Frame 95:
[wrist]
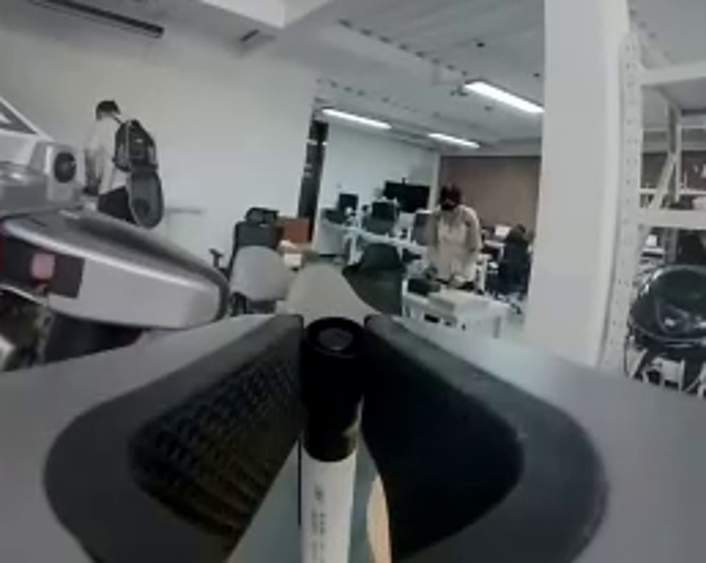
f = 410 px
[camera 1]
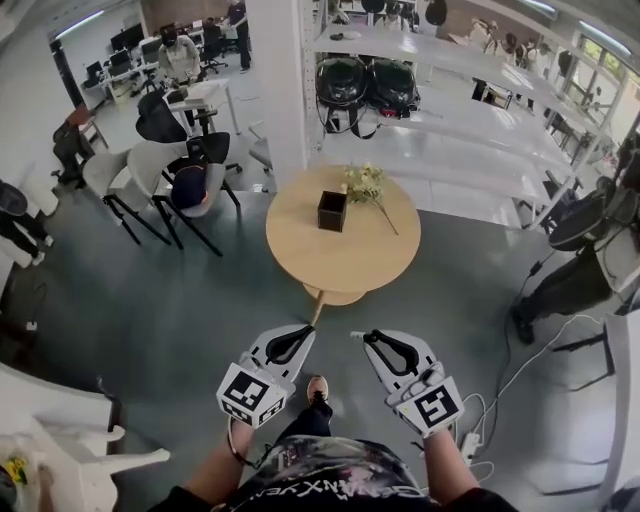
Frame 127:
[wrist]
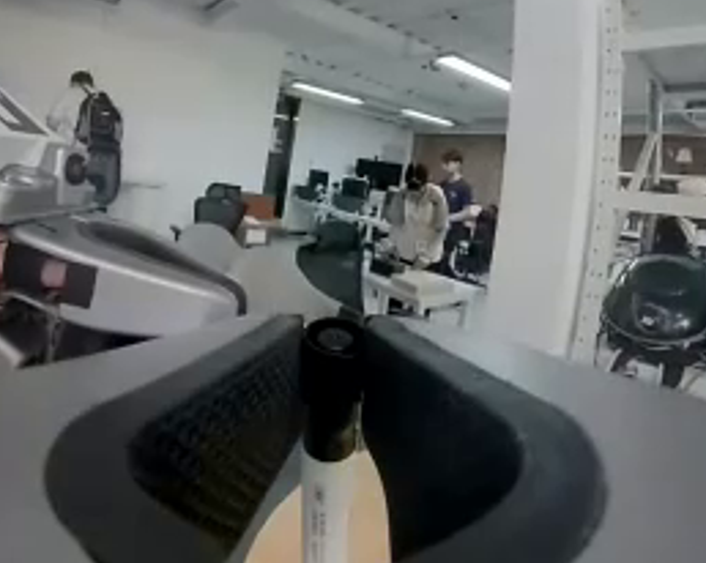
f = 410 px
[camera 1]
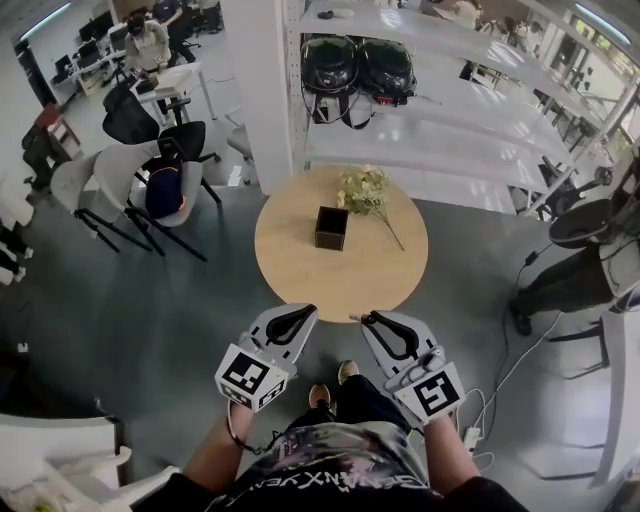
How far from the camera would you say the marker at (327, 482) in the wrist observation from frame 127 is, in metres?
Approx. 0.15 m.
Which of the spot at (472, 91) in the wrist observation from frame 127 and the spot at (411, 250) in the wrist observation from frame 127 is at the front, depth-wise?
The spot at (411, 250) in the wrist observation from frame 127.
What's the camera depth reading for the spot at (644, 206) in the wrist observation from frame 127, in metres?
Approx. 0.94 m.
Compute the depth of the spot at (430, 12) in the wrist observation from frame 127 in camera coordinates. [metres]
Approx. 3.03 m.
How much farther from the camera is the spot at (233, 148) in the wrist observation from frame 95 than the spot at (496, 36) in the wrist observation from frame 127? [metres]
0.76 m.
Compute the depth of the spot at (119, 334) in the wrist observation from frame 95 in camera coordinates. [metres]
Approx. 0.22 m.
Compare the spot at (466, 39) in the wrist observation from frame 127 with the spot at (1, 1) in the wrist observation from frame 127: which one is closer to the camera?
The spot at (1, 1) in the wrist observation from frame 127.
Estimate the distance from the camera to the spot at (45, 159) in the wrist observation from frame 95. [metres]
Approx. 0.19 m.
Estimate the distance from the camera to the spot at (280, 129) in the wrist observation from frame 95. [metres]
Approx. 4.35 m.
